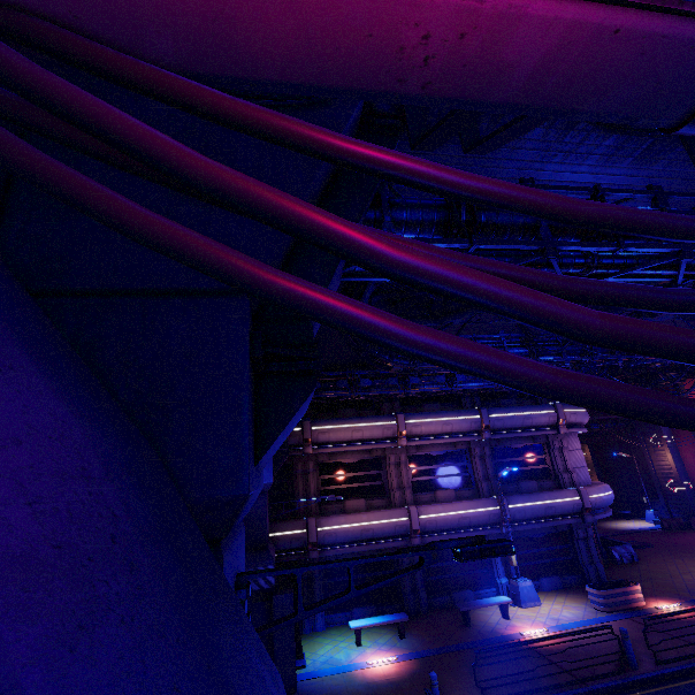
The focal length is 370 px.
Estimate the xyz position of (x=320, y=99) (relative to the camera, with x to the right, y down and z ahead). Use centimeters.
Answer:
(-31, -279, 407)

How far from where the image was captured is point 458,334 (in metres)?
13.8

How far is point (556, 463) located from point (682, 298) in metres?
23.8

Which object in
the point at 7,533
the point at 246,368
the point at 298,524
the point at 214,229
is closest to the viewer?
the point at 7,533

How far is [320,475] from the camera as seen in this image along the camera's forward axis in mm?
19624

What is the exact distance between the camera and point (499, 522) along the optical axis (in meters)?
19.5

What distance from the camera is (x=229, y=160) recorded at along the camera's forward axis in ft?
12.9

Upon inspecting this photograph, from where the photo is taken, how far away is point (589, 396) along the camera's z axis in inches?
47.7

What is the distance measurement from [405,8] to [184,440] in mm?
3011

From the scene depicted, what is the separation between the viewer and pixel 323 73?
1.67 m

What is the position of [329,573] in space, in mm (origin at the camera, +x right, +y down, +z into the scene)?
(-893, 11018, 18232)

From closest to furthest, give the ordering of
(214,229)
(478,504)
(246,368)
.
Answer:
(246,368)
(214,229)
(478,504)

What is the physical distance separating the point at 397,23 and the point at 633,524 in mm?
45015

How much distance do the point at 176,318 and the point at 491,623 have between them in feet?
63.5

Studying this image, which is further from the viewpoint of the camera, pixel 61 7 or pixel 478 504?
pixel 478 504

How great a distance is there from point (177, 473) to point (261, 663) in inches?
58.5

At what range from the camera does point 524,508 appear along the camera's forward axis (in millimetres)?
19653

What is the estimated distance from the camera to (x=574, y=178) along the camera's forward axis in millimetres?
8790

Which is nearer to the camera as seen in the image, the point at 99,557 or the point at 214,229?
the point at 99,557

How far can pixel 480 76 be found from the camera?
69.5 inches

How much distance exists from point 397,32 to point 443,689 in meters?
16.0

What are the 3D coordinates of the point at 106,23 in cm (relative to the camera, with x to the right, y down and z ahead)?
(-95, -128, 141)
